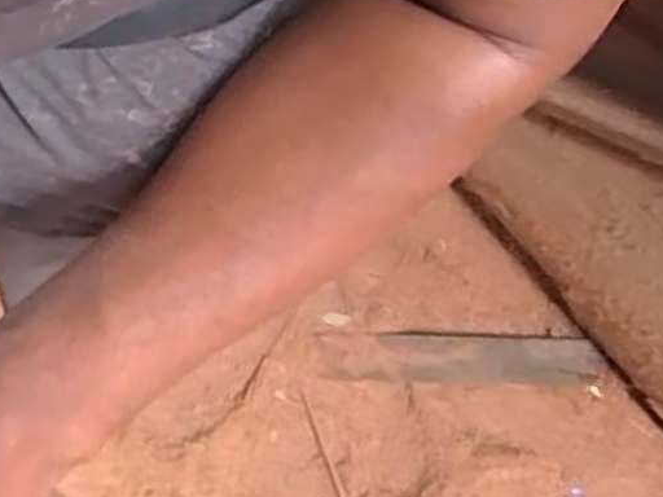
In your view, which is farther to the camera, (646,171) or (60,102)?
(646,171)

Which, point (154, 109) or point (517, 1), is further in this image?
point (154, 109)

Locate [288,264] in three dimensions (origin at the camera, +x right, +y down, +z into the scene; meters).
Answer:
(-0.018, 0.006, 0.360)

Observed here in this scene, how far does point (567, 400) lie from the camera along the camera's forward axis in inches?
49.12

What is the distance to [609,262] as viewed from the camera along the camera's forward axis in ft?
3.561

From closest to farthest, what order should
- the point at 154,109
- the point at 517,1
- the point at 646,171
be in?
1. the point at 517,1
2. the point at 154,109
3. the point at 646,171

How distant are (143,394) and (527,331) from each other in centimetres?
94.6

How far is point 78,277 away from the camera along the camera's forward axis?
14.12 inches

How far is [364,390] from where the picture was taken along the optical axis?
1262mm

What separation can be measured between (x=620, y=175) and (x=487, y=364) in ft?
1.145

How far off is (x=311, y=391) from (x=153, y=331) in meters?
0.913

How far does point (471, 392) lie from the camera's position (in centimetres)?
125.3

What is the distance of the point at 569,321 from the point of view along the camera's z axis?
1.253 meters

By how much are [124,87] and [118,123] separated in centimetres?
1.7

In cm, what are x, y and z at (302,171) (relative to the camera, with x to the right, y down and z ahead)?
(-1.2, -2.9, 35.0)

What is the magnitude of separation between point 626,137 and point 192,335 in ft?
2.394

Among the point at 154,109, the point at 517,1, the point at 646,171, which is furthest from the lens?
the point at 646,171

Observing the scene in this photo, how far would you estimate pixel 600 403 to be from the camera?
1250mm

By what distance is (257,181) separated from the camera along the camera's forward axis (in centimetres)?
35.3

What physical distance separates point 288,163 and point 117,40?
0.273ft

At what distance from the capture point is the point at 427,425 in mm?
1238

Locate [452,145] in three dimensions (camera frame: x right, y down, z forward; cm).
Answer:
(4.3, -3.8, 34.8)
